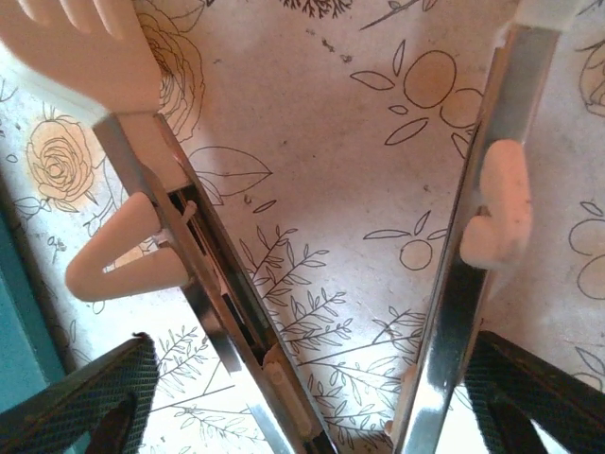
The picture puts the point at 118,288 at a depth of 70 millimeters.
When the point at 194,148 and the point at 485,104 are compared by distance to the camera, the closer is the point at 485,104.
The distance separating the point at 82,319 and the point at 485,104 is roughly 139 millimeters.
The camera sees the point at 430,113 at a depth of 85 millimeters.
